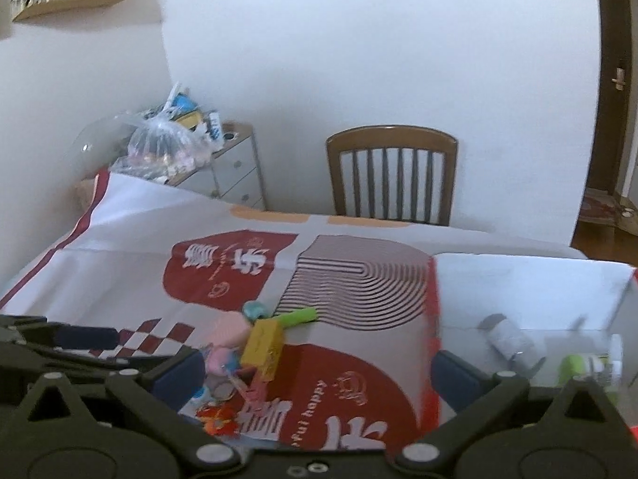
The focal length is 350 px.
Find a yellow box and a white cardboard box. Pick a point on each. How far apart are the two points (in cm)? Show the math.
Yellow box: pixel (262, 352), depth ~ 38.3 cm
White cardboard box: pixel (570, 305), depth ~ 35.7 cm
Offset in the image plane ~ 38.4 cm
Depth offset = 38.3 - 35.7 = 2.6 cm
Total distance = sqrt(offset in the image plane**2 + depth offset**2) = sqrt(38.4**2 + 2.6**2) = 38.5 cm
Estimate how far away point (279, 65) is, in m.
1.110
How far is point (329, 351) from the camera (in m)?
0.407
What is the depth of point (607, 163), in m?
2.079
